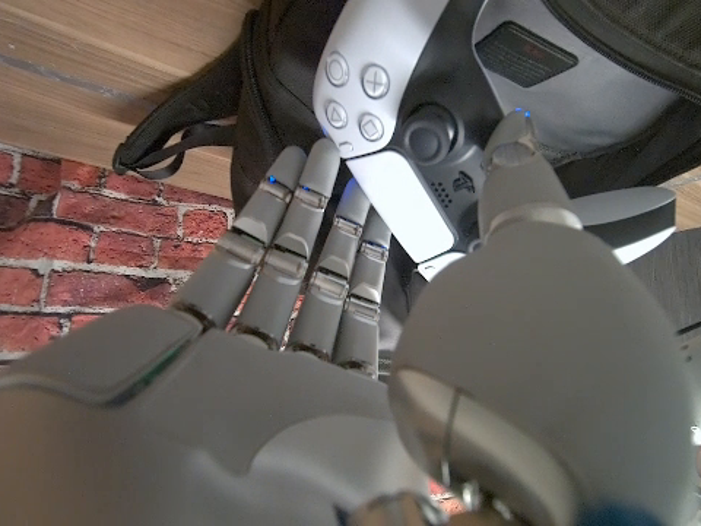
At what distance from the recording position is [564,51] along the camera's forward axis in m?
0.209

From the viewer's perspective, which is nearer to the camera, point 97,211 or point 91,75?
point 91,75

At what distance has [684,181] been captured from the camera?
0.475m

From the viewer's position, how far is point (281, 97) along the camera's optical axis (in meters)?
0.227

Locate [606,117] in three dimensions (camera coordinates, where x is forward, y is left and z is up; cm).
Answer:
(26.9, -20.8, 10.9)

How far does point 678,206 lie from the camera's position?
54.2 centimetres

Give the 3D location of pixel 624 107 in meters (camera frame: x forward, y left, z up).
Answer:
(0.252, -0.208, 0.109)

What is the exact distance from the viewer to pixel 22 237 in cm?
53.7

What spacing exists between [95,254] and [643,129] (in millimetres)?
751

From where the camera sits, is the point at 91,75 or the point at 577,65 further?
the point at 91,75

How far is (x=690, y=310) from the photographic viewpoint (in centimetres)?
145.1

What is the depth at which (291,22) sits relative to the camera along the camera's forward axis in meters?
0.197

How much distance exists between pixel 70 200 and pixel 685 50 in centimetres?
77.3

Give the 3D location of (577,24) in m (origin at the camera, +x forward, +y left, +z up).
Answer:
(0.171, -0.116, 0.113)

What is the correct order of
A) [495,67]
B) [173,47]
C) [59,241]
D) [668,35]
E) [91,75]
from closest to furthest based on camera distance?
[668,35]
[495,67]
[173,47]
[91,75]
[59,241]

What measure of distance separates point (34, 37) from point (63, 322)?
1.272ft

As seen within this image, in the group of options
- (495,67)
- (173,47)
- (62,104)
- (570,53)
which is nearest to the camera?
(570,53)

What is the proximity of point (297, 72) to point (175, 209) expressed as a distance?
21.89 inches

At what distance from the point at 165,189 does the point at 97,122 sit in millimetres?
196

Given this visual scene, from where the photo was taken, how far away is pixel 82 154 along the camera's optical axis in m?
0.567

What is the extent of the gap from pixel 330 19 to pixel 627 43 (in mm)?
160

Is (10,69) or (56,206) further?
(56,206)

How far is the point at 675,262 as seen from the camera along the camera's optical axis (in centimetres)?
153.4
